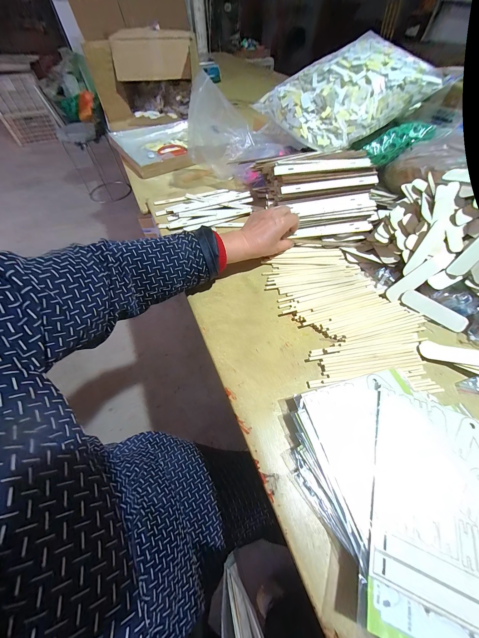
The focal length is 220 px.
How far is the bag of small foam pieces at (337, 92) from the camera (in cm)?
54.3
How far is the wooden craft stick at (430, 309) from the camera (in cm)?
38.1
